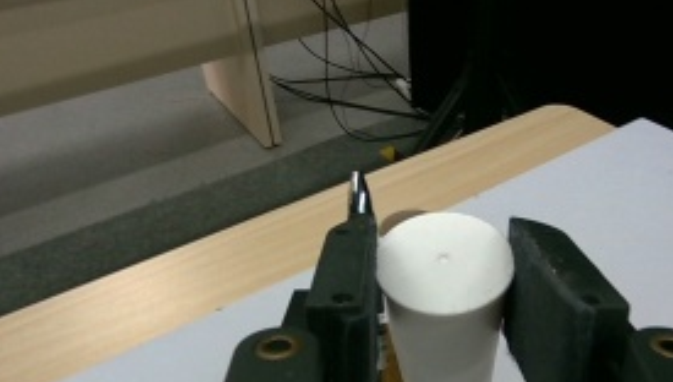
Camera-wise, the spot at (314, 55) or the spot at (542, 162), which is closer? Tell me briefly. It's the spot at (542, 162).
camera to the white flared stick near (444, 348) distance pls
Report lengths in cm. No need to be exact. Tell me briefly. Approximately 10 cm.
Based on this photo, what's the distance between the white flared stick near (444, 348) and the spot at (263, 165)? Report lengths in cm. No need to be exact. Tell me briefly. About 169 cm apart.
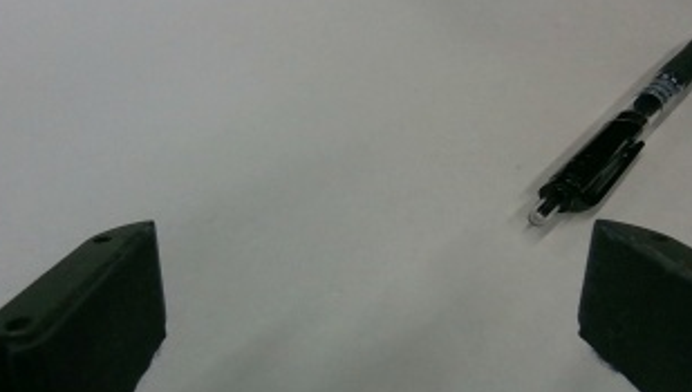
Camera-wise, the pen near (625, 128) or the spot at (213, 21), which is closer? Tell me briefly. It's the pen near (625, 128).
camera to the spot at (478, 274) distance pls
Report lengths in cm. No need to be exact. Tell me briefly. Approximately 14 cm.
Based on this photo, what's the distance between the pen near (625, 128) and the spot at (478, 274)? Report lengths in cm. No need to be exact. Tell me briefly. About 8 cm apart.
